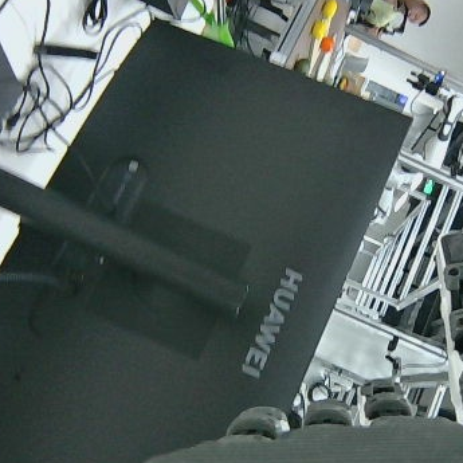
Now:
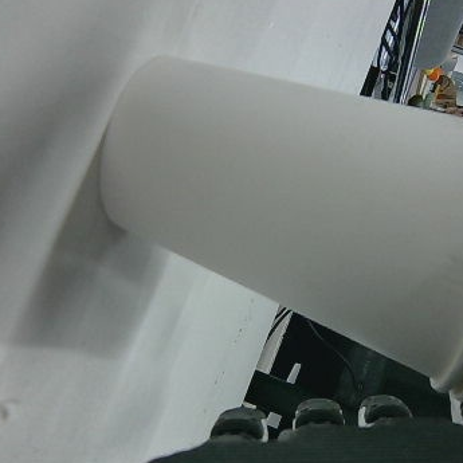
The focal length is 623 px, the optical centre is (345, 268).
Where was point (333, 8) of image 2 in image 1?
out of view
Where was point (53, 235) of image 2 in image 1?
out of view
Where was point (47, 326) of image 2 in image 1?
out of view
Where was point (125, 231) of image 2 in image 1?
out of view
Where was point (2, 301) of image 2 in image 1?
out of view
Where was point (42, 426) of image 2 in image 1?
out of view
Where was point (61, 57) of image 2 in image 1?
out of view
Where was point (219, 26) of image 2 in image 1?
out of view
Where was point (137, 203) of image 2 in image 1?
out of view
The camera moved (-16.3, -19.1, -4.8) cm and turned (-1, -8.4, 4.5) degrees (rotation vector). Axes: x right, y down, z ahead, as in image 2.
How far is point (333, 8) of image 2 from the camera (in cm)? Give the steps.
Match in image 1: out of view, so can't triangulate
Depth ≈ 35.6 cm
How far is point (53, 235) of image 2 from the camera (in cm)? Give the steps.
Match in image 1: out of view, so can't triangulate
Depth ≈ 15.4 cm
